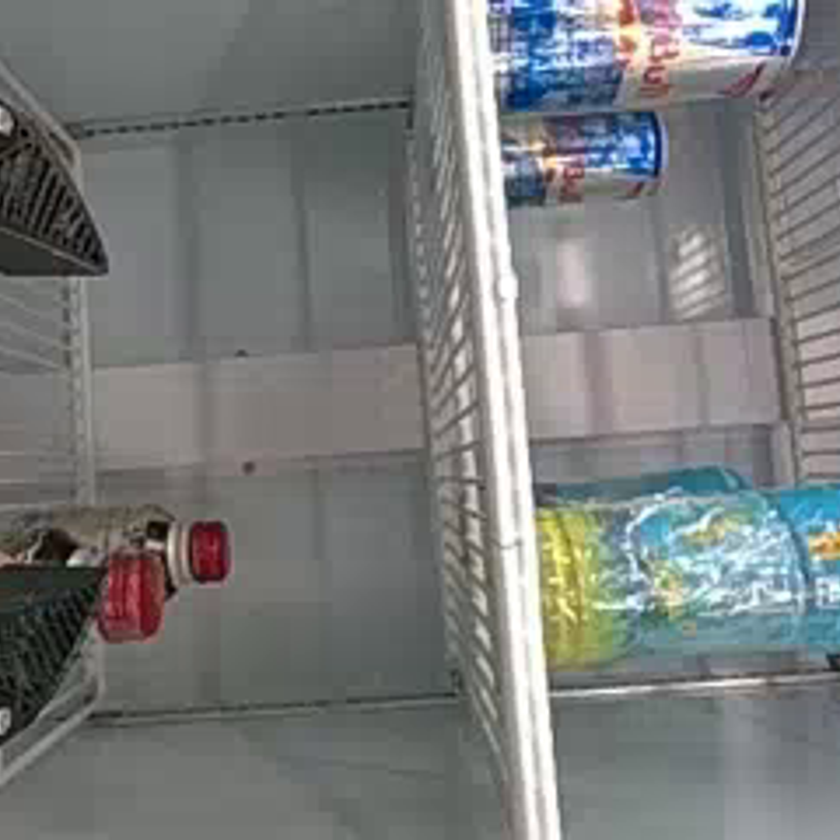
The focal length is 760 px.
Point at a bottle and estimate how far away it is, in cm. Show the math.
Pixel: (803, 568)
Edges: (775, 491), (786, 648)
Size in the image = √((786 − 775)² + (648 − 491)²) = 157 px
Real size ≈ 6.3 cm
Distance = focal length × real size ÷ size in the image = 760 × 6.3 ÷ 157 = 30.5 cm
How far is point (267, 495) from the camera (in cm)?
62.7
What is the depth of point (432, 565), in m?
0.620
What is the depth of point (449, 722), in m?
0.526
